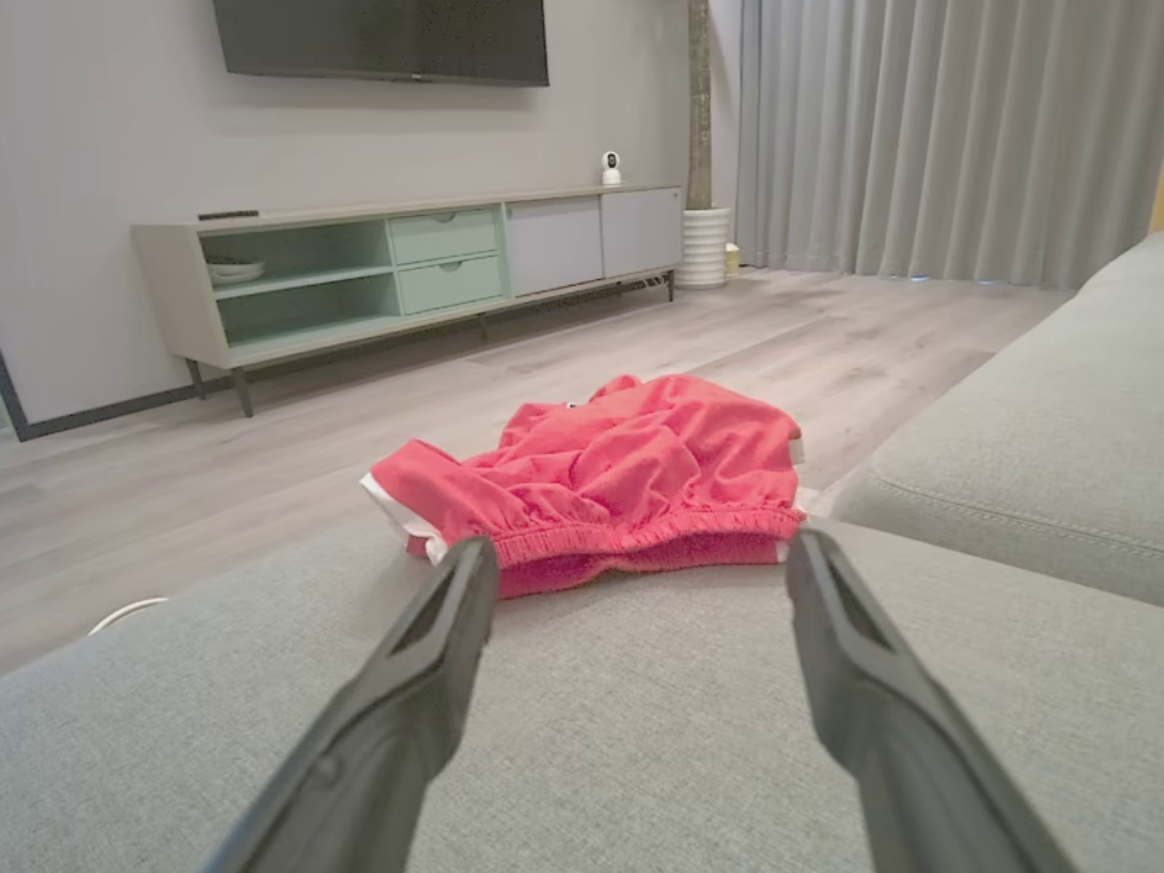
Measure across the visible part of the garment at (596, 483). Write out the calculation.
Actual span ≈ 24.8 cm
Endpoints: (386, 510), (791, 458)
Span in the image = √((791 − 386)² + (510 − 458)²) = 408 px
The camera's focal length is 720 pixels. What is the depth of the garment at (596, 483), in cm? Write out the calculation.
Distance = focal length × actual span ÷ span in the image = 720 × 24.8 ÷ 408 = 43.8 cm
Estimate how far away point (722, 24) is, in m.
3.673
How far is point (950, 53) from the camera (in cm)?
323.0
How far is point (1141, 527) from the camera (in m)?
0.499
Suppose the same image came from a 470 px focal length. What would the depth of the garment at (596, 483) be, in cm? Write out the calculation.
Distance = focal length × actual span ÷ span in the image = 470 × 24.8 ÷ 408 = 28.6 cm
